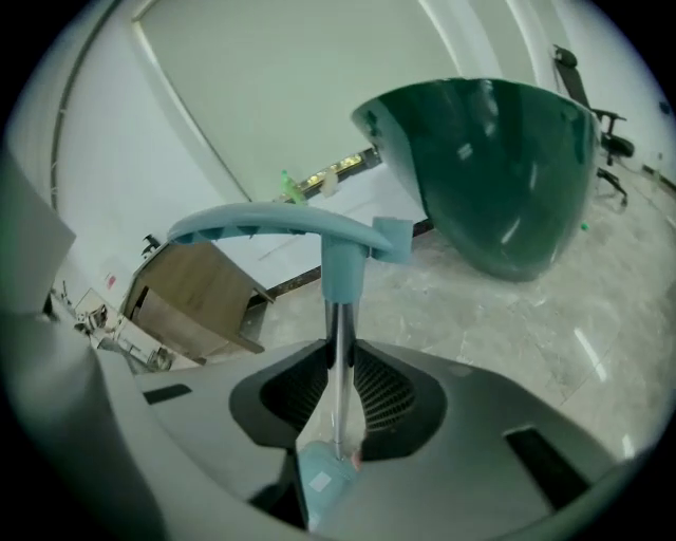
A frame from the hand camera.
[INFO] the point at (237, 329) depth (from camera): 77.3 centimetres
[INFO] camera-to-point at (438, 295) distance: 63.2 centimetres
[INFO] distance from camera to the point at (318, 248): 96.0 centimetres
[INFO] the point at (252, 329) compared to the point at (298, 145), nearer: The point at (298, 145)
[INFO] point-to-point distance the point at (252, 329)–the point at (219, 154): 116.9 centimetres
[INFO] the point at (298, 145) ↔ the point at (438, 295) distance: 103.4 centimetres
